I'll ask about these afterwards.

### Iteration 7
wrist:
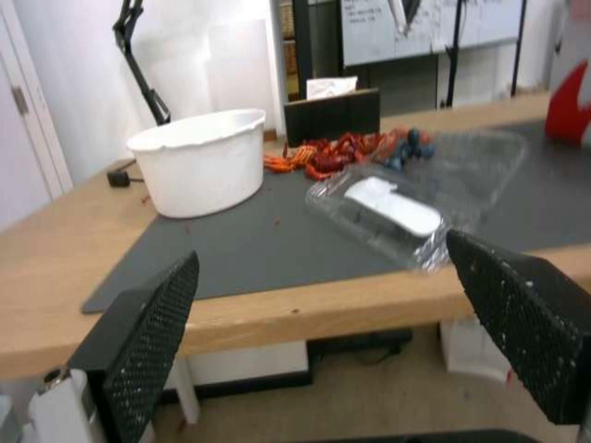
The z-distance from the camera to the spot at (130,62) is 28.8 in.

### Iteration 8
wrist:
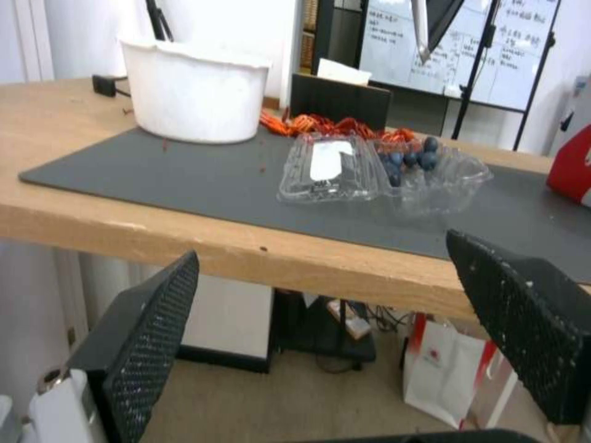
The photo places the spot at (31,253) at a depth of 30.0 in.

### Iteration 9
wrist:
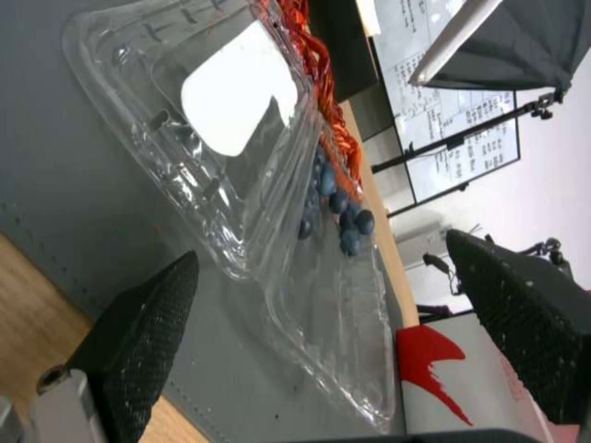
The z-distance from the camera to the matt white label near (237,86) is 6.5 in.
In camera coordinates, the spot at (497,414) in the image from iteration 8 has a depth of 40.3 in.
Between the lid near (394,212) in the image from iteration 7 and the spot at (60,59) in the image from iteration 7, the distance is 38.2 in.

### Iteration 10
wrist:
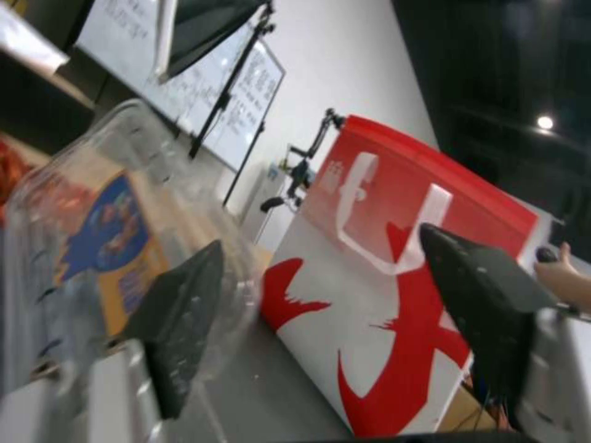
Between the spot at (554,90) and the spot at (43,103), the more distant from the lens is the spot at (554,90).

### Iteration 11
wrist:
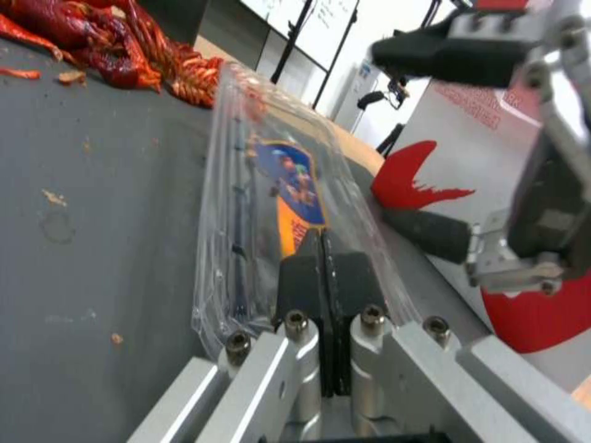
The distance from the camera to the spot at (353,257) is 5.0 in.
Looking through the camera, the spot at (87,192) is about 5.3 in away.
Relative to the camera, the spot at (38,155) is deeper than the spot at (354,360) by 1.5 in.
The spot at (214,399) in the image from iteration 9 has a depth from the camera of 4.9 in.
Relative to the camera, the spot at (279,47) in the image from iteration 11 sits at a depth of 107.6 in.
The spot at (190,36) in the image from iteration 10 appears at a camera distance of 34.5 in.
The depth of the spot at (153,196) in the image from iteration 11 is 6.3 in.
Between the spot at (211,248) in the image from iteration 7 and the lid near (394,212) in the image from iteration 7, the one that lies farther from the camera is the spot at (211,248) in the image from iteration 7.
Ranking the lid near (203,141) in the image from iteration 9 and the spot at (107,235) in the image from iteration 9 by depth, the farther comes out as the lid near (203,141) in the image from iteration 9.
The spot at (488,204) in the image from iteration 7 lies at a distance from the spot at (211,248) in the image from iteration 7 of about 13.4 in.
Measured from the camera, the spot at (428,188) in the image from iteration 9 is 106.7 in away.
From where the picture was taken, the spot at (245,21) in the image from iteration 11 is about 94.0 in away.
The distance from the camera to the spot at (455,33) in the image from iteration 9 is 31.0 in.
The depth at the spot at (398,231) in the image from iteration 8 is 11.3 in.
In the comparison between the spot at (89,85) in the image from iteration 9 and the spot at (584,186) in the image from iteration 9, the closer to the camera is the spot at (89,85) in the image from iteration 9.
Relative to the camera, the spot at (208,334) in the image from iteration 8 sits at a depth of 43.5 in.
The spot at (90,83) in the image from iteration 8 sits 27.7 in from the camera.
